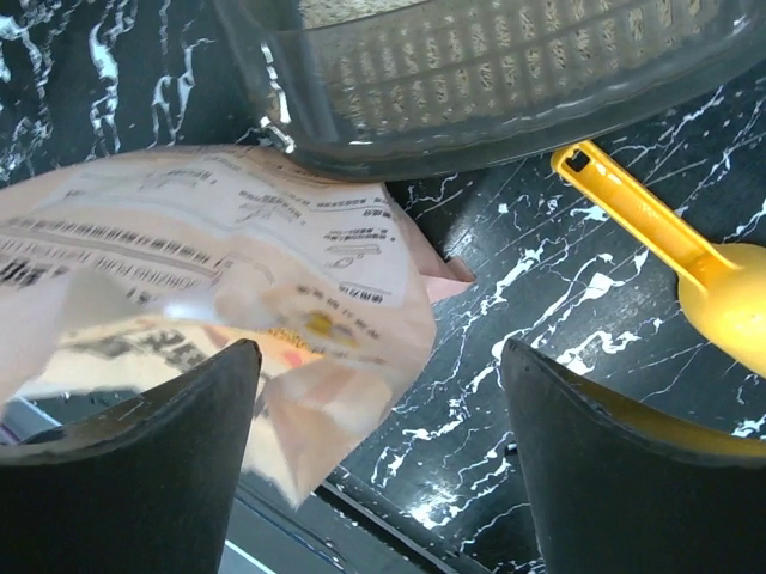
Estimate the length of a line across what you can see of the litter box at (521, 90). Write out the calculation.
Actual size ≈ 20.0 cm
Edge pixels: (247, 90), (707, 90)
Size in the image = 707 − 247 = 460 px
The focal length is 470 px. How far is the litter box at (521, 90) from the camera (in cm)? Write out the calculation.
Depth = focal length × actual size / size in the image = 470 × 20.0 / 460 = 20.4 cm
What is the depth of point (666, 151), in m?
0.268
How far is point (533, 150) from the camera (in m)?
0.213
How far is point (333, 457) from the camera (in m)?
0.155
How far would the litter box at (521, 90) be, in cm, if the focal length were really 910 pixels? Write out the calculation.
Depth = focal length × actual size / size in the image = 910 × 20.0 / 460 = 39.6 cm
